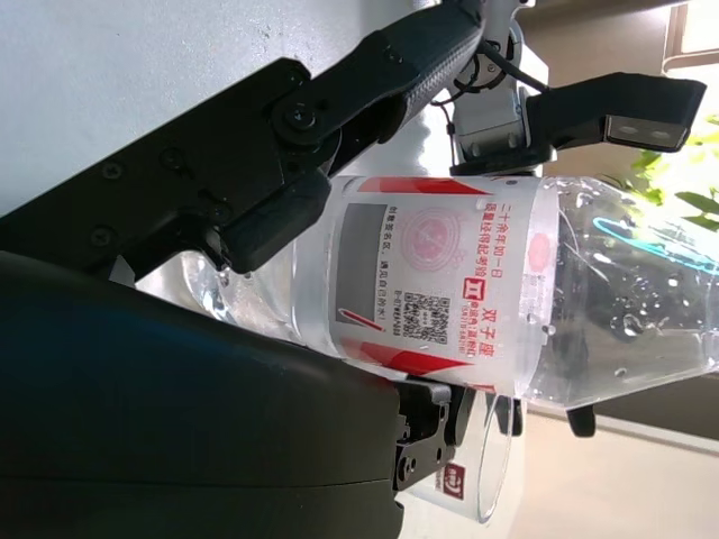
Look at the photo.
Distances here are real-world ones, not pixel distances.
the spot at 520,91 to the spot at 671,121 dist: 8.2 cm
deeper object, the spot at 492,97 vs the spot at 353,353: the spot at 492,97
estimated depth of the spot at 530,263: 9.0 cm
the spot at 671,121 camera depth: 22.1 cm
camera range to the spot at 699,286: 8.9 cm
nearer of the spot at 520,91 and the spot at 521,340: the spot at 521,340
